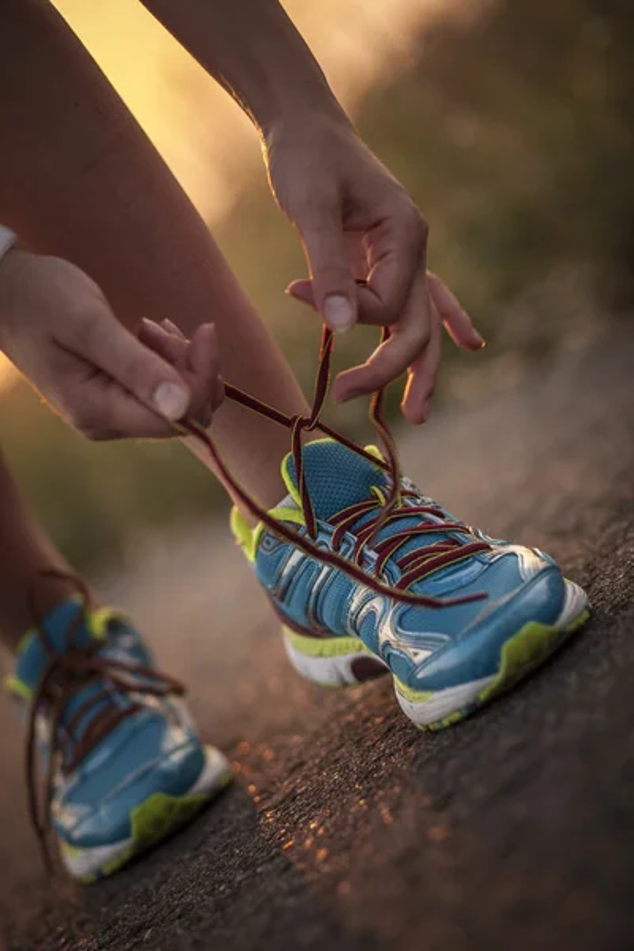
depth of the shoe sole at pixel 444,701
=> about 30.3 inches
What's the distance to the blue running shoe at pixel 409,563 from the camera position?
=> about 33.3 inches
